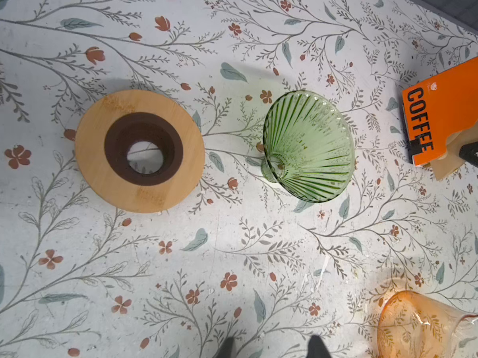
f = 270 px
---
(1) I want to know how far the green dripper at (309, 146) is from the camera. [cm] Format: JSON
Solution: {"result_cm": 27.6}
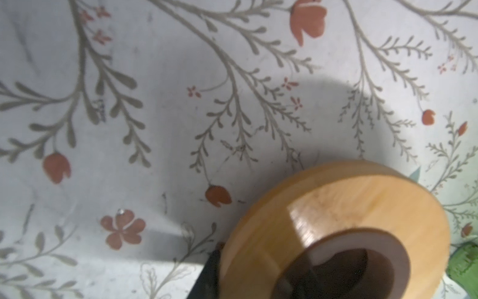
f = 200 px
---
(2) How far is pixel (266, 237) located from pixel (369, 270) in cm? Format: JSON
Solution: {"result_cm": 5.9}
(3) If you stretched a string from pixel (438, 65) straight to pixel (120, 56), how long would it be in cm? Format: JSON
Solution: {"result_cm": 13.5}
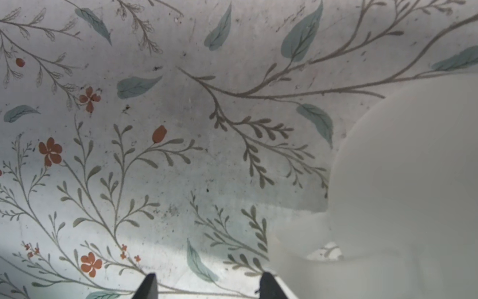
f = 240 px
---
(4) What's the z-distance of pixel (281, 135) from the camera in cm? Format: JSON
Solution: {"result_cm": 14.2}
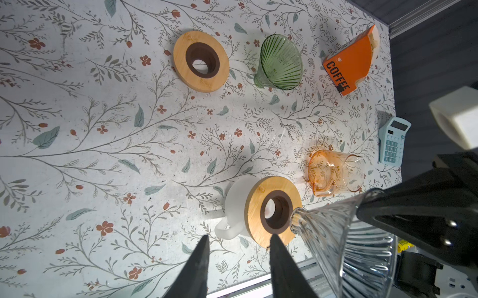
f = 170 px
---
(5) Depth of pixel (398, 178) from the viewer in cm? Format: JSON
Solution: {"result_cm": 59.9}
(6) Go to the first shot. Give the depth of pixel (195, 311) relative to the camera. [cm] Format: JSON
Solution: {"result_cm": 24.7}
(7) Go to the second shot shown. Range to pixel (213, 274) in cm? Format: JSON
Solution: {"result_cm": 8.0}
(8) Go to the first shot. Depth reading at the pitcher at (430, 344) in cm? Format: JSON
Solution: {"result_cm": 26.5}
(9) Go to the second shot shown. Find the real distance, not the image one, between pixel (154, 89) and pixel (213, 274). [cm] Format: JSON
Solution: {"result_cm": 6.7}
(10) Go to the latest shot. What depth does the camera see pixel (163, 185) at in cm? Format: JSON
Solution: {"result_cm": 27.8}
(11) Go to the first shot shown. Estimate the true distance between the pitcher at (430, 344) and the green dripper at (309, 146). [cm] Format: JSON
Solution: {"result_cm": 24.9}
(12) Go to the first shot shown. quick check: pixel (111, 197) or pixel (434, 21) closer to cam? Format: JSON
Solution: {"result": "pixel (111, 197)"}
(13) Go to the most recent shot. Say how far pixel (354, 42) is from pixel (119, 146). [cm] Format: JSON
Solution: {"result_cm": 52.7}
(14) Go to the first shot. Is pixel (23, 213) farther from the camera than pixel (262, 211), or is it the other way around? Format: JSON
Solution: {"result": "pixel (262, 211)"}
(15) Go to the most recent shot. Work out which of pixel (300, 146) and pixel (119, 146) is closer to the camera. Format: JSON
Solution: {"result": "pixel (119, 146)"}
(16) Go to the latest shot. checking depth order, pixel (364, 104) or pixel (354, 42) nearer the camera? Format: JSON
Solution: {"result": "pixel (354, 42)"}
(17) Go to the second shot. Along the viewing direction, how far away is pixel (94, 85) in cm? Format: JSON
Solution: {"result_cm": 7.0}
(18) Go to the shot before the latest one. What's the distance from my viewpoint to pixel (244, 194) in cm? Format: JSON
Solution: {"result_cm": 14.5}
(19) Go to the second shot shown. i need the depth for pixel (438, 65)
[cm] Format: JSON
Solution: {"result_cm": 8.9}
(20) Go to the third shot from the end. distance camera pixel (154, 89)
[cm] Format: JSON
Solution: {"result_cm": 7.4}
